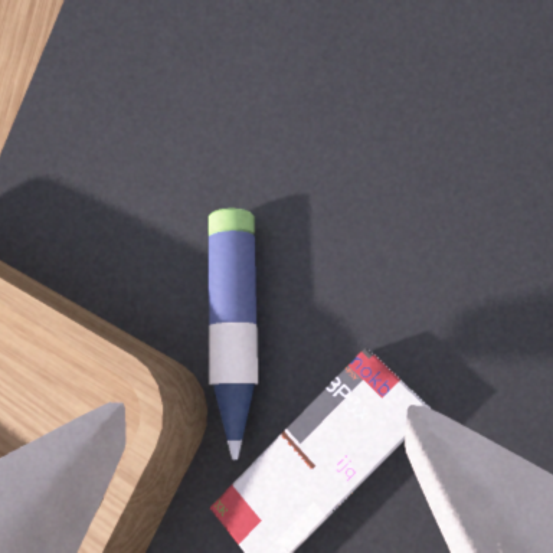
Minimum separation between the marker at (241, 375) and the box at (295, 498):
0.5 cm
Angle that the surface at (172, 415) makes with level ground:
90°
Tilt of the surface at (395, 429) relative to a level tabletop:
0°
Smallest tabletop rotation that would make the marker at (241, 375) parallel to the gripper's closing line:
88°
